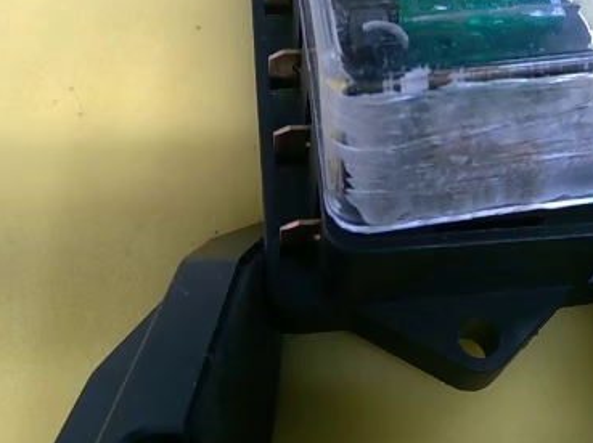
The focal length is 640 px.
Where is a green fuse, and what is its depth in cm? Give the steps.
Pixel: (455, 28)
Opposite edges: (404, 28), (561, 28)
Span in pixels = 561 - 404 = 157 px
Actual span ~ 1.7 cm
Distance from the camera = focal length * actual span / span in pixels = 640 * 1.7 / 157 = 6.9 cm
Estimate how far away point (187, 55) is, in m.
0.123
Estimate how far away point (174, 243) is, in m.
0.102
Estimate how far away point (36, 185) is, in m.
0.107
